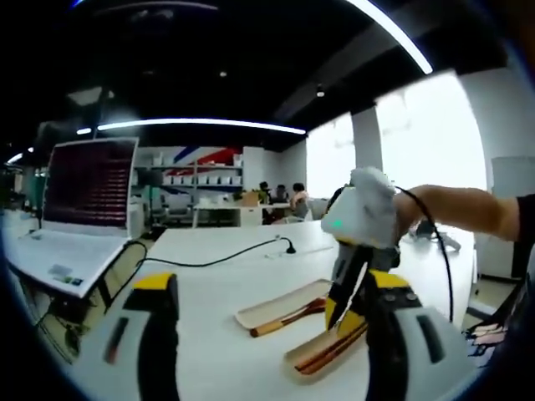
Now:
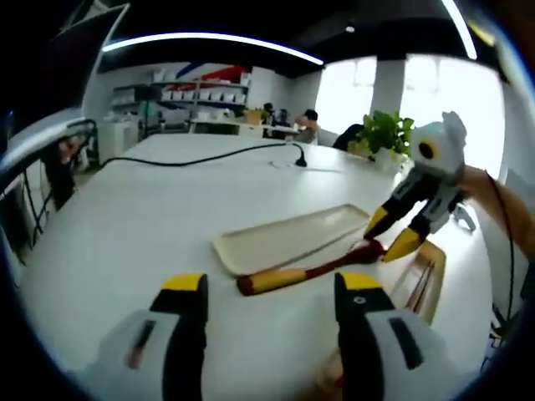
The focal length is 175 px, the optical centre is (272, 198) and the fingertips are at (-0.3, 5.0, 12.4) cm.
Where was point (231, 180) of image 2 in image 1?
[240, 277]
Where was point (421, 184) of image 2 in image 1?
[357, 256]
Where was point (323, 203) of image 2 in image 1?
[304, 281]
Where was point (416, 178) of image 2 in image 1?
[350, 254]
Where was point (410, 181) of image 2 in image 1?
[345, 259]
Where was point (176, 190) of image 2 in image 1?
[204, 287]
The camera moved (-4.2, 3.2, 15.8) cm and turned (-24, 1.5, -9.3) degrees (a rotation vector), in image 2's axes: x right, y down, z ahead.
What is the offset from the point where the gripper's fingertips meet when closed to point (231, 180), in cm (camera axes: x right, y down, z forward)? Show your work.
Match in image 1: (240, 277)
Lens distortion: too large to triangulate
Depth ≈ 31.2 cm
Right of the camera ≈ -7.6 cm
Down from the camera ≈ -3.2 cm
Offset = (right, down, depth) - fingertips = (-7.6, -3.2, 31.2) - (-0.3, 5.0, 12.4) = (-7.3, -8.2, 18.8) cm
Is that point where the fingertips would close? no
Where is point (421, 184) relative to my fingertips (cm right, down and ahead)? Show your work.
Match in image 1: (357, 256)
Lens distortion: too large to triangulate
Depth ≈ 16.9 cm
Right of the camera ≈ 19.9 cm
Down from the camera ≈ -1.9 cm
Offset = (right, down, depth) - fingertips = (19.9, -1.9, 16.9) - (-0.3, 5.0, 12.4) = (20.2, -6.9, 4.5) cm
Is that point where the fingertips would close? no
